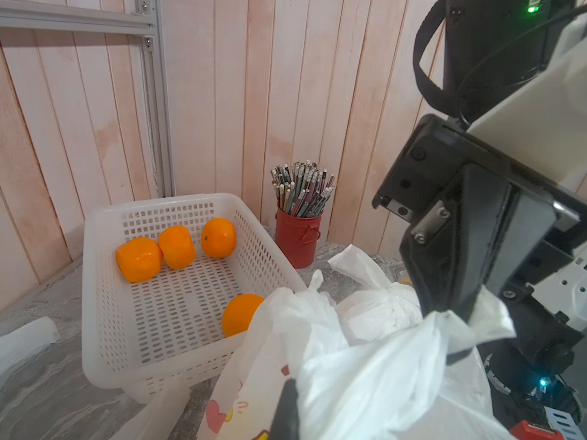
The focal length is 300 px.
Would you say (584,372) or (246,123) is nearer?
(584,372)

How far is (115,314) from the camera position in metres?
0.424

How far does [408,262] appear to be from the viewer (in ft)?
0.546

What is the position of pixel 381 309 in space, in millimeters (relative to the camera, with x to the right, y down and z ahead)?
(93, 89, 317)

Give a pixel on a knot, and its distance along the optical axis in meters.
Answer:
(380, 315), 0.313 meters

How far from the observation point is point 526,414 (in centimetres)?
40.6

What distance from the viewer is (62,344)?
0.440 m

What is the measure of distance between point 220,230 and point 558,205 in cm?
50.7

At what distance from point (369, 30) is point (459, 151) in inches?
20.96

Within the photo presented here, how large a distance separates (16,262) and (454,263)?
2.072ft

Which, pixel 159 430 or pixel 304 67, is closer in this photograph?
pixel 159 430

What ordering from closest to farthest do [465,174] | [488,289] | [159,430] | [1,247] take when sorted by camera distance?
1. [488,289]
2. [465,174]
3. [159,430]
4. [1,247]

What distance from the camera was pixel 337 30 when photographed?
1.925ft

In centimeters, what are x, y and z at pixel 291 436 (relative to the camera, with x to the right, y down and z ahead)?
(0.0, 4.7, 7.0)

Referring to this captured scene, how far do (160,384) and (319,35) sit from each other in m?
0.600

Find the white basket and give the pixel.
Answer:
[105,280]

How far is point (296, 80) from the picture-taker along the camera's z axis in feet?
2.102

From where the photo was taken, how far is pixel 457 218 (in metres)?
0.141

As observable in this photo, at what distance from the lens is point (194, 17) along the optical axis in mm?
630
